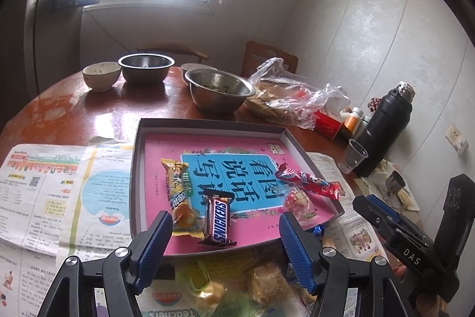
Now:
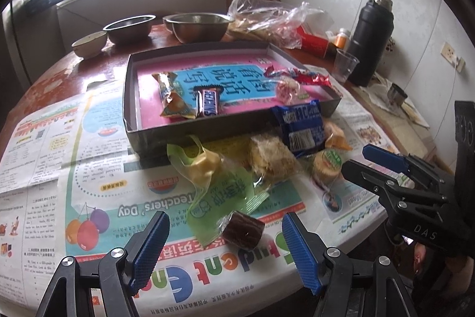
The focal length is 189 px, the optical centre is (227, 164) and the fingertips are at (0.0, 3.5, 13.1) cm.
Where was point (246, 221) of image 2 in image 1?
out of view
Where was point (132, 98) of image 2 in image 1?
[137, 183]
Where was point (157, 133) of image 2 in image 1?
[166, 257]
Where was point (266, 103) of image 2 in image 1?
[273, 216]
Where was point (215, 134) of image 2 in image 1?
[220, 255]
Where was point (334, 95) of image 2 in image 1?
[339, 208]
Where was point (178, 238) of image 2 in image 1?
out of view
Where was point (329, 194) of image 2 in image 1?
[310, 310]
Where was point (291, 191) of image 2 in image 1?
[279, 310]
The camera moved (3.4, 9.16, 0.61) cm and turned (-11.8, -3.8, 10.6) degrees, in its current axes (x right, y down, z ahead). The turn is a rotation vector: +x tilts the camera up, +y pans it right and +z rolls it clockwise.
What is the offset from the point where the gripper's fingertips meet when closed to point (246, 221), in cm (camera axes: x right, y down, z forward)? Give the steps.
Same point in image 1: out of view, so can't triangulate
Depth ≈ 13.8 cm
Right of the camera = (x - centre x) * depth / focal length = (246 - 227) * 13.8 / 189 = 1.4 cm
Down from the camera = (y - centre y) * depth / focal length = (221 - 164) * 13.8 / 189 = 4.2 cm
Offset = (right, down, depth) - fingertips = (1.4, 4.2, 13.8) - (0.0, 3.5, 13.1) = (1.4, 0.7, 0.7) cm
If I closed now, would that point be between the fingertips? yes
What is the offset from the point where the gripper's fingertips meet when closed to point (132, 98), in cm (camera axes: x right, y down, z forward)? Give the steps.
Same point in image 1: (137, 183)
Lens distortion: too large to triangulate
Depth ≈ 22.1 cm
Right of the camera ≈ -12.9 cm
Down from the camera ≈ -9.0 cm
Offset = (right, down, depth) - fingertips = (-12.9, -9.0, 22.1) - (0.0, 3.5, 13.1) = (-12.9, -12.5, 9.0) cm
If I closed now, would that point be between the fingertips? no
